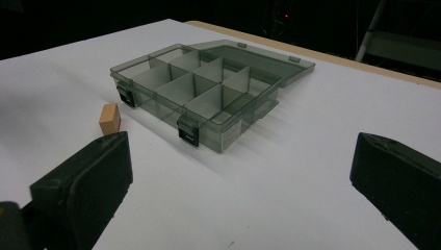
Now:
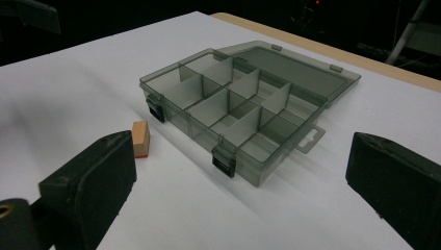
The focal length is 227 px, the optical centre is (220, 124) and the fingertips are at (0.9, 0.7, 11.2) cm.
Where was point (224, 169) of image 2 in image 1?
[189, 140]
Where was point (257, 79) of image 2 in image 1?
[221, 67]
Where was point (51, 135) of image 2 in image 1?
[22, 124]
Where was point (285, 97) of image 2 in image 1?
[246, 80]
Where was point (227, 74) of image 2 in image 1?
[194, 64]
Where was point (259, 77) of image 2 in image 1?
[223, 65]
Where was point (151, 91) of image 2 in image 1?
[121, 78]
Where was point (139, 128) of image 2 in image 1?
[109, 109]
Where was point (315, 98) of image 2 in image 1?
[271, 78]
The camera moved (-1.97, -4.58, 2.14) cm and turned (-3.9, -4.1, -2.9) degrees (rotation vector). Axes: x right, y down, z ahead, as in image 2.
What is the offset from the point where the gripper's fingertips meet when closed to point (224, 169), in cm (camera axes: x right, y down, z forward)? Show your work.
Match in image 1: (189, 140)
Lens distortion: small
Corrected for the turn = (189, 140) rotated by (3.9, 4.1, 2.9) degrees = (205, 123)
Disparity in y = 123 - 169 = -46 px
Pixels from centre = 123 - 124 = -1 px
Depth = (focal length × move down - pixels from centre × move ahead) / disparity = (227 × (-4.58) - (-1) × 2.14) / (-46) = (-1039.66 - (-2.14)) / (-46) = -1037.52 / (-46) = 22.6 cm
Right of the camera = (x - centre x) × depth / focal length = (224 - 220) × 22.6 / 227 = 0.4 cm
Down from the camera = (y - centre y) × depth / focal length = (169 - 124) × 22.6 / 227 = 4.5 cm
Offset = (right, down, depth) - fingertips = (0.4, 4.5, 22.6) - (0.9, 0.7, 11.2) = (-0.5, 3.8, 11.4) cm
Between the fingers? no
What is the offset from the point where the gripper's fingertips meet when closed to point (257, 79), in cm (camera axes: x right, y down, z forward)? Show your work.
Match in image 1: (221, 67)
Lens distortion: small
Corrected for the turn = (221, 67) rotated by (3.9, 4.1, 2.9) degrees = (241, 51)
Disparity in y = 51 - 79 = -28 px
Pixels from centre = 51 - 124 = -73 px
Depth = (focal length × move down - pixels from centre × move ahead) / disparity = (227 × (-4.58) - (-73) × 2.14) / (-28) = (-1039.66 - (-156.22)) / (-28) = -883.44 / (-28) = 31.6 cm
Right of the camera = (x - centre x) × depth / focal length = (257 - 220) × 31.6 / 227 = 5.2 cm
Down from the camera = (y - centre y) × depth / focal length = (79 - 124) × 31.6 / 227 = -6.3 cm
Offset = (right, down, depth) - fingertips = (5.2, -6.3, 31.6) - (0.9, 0.7, 11.2) = (4.3, -7.0, 20.4) cm
Between the fingers? no
